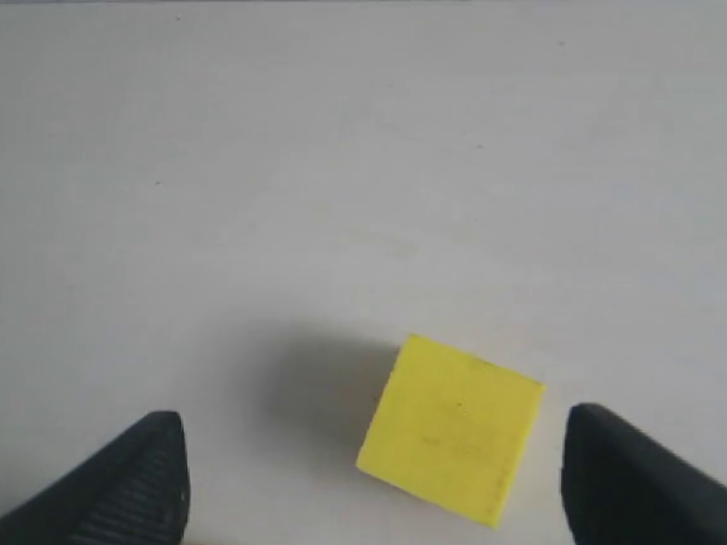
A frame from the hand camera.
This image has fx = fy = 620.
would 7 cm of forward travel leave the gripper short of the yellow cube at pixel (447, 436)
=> yes
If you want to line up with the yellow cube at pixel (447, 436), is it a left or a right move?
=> right
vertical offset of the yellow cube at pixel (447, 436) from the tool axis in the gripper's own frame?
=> down by 7.3 cm
